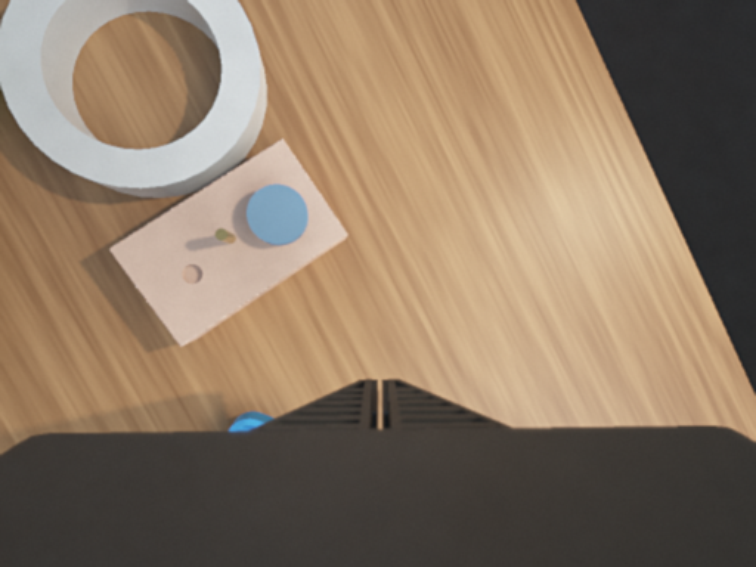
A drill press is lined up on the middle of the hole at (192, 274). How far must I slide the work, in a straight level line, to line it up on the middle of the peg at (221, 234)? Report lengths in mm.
23 millimetres.
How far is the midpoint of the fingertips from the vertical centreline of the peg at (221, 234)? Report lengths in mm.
86 millimetres.
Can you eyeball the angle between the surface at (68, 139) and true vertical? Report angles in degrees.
90 deg.
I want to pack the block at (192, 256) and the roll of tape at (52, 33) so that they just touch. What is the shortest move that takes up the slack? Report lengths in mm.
7 millimetres.
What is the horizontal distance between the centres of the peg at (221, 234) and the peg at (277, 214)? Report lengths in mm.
24 millimetres.
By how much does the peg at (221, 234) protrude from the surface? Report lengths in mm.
18 millimetres.
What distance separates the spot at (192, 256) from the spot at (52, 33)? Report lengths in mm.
116 millimetres.
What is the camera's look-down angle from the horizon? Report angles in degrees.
82 deg.
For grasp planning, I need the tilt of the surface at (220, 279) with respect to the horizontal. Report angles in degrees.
0 deg.
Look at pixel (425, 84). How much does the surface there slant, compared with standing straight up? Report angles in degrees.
90 deg.
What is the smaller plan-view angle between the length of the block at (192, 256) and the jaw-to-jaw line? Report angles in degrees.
34 deg.
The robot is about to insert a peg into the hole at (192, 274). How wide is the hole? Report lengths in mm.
9 millimetres.
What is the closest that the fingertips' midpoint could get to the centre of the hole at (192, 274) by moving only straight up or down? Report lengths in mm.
89 millimetres.
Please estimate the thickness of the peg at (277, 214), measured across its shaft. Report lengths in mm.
27 millimetres.
